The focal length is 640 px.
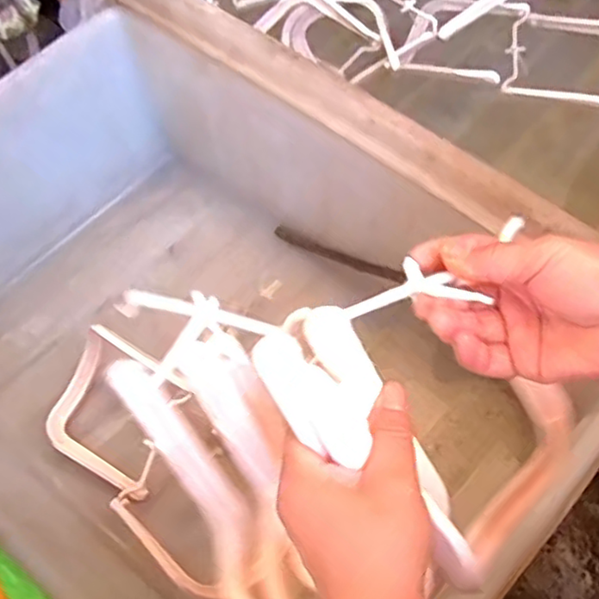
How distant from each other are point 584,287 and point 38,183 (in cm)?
87.7

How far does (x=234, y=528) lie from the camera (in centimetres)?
45.9

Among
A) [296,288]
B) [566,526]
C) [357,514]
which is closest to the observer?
[357,514]

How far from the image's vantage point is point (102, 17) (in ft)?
3.277

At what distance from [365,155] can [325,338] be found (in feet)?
1.597

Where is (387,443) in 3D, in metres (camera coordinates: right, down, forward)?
(0.045, 0.073, 0.314)

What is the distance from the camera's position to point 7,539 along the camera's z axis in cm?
56.7

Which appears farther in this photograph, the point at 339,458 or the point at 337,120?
the point at 337,120

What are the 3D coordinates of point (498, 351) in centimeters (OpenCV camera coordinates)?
(11.4, 3.0, 35.5)

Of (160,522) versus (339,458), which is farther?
(160,522)

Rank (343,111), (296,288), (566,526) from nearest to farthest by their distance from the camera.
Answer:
(566,526), (343,111), (296,288)

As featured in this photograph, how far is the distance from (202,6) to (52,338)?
0.485m

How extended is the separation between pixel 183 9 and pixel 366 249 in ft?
1.221

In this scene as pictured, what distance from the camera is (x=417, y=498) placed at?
303 millimetres

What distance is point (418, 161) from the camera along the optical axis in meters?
0.737

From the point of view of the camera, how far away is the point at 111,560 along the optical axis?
2.342 ft

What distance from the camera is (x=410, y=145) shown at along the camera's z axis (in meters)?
0.746

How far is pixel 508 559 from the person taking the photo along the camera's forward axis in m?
0.486

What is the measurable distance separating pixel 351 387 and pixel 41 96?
0.791 meters

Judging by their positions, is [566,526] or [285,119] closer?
[566,526]

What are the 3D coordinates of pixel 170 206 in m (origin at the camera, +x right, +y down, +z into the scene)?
(-0.198, -0.137, 1.103)

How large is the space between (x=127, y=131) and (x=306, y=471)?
846mm

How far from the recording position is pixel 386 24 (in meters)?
1.034
